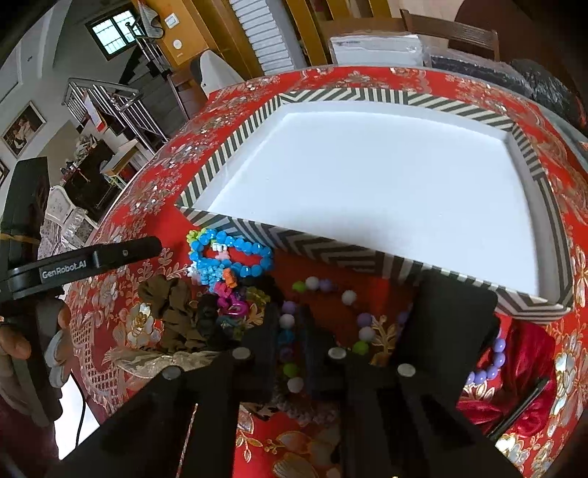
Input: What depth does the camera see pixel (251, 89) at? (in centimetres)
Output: Looks like 46.0 centimetres.
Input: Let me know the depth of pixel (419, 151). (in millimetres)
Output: About 177 millimetres from the camera.
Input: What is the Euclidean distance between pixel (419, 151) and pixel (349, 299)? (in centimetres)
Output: 16.5 centimetres
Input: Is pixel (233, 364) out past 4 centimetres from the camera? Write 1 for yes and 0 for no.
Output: 1
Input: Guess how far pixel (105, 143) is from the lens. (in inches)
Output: It's roughly 88.3 inches from the lens.
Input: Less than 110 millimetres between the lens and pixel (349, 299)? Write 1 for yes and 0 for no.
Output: 0
